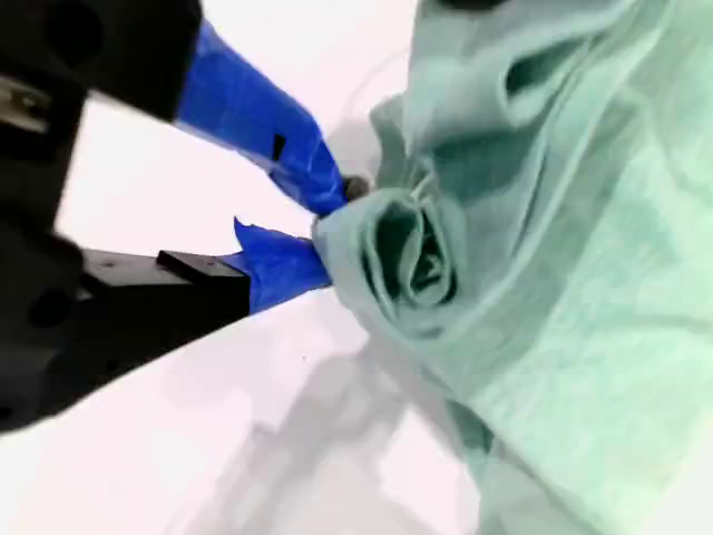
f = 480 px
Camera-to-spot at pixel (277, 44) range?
301 mm.
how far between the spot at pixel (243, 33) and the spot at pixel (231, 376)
Approximately 244 mm.
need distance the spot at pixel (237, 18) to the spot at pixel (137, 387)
Roughly 266 mm.
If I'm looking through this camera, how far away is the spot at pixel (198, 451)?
Close to 223 mm.
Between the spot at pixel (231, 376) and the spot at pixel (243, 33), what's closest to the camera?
The spot at pixel (231, 376) is closest.
